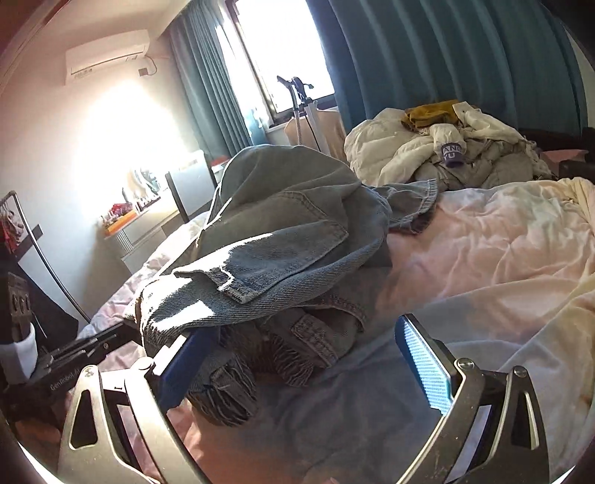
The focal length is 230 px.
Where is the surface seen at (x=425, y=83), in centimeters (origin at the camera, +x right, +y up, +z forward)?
(67.9, 91.3, 85.8)

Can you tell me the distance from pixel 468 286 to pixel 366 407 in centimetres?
17.9

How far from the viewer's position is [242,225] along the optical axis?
184 mm

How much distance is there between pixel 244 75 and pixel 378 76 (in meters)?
1.043

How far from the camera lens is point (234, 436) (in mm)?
172

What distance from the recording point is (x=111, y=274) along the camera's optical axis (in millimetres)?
1221

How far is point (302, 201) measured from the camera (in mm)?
190

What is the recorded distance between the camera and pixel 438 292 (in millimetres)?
232

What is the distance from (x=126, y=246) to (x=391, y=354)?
141.8cm

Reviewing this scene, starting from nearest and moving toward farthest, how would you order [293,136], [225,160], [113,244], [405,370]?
[405,370] < [113,244] < [293,136] < [225,160]

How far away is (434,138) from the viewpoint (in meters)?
0.679

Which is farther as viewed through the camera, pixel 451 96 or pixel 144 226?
pixel 144 226

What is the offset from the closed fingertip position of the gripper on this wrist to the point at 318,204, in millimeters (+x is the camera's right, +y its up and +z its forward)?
(13, 75, 62)

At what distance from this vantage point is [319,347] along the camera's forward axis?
6.88 inches

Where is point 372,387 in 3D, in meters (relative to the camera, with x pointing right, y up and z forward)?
(0.066, -0.128, 0.177)

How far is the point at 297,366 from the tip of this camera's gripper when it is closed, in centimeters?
9.0

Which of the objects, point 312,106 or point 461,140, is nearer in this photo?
point 461,140

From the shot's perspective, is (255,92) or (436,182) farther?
(255,92)

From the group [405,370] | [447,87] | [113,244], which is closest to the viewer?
[405,370]

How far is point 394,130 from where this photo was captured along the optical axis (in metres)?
0.884

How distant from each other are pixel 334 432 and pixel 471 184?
0.852m

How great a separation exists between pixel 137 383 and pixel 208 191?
1477 mm

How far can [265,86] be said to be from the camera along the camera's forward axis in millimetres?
1455

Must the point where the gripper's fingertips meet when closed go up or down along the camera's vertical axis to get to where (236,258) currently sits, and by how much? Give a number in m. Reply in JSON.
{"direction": "up", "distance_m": 0.032}

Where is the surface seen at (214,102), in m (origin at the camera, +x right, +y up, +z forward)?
(-0.731, 1.226, 1.506)

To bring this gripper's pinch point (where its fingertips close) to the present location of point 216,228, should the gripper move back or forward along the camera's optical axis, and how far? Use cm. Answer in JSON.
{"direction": "forward", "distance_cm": 5.6}

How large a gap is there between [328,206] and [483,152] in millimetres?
821
